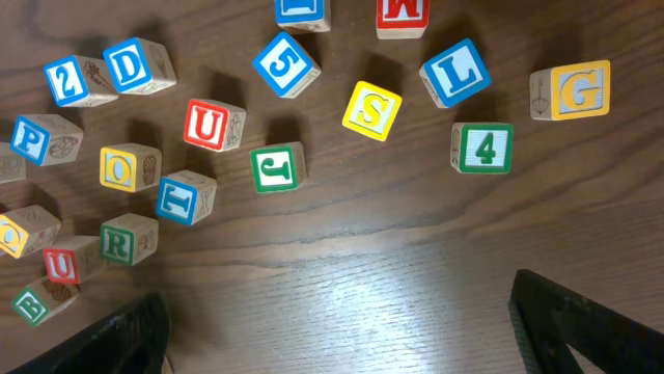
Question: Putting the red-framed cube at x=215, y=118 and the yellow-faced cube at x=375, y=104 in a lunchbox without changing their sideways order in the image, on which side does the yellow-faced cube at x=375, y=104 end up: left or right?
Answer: right

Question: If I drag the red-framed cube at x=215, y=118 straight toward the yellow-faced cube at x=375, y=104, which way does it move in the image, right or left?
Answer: right

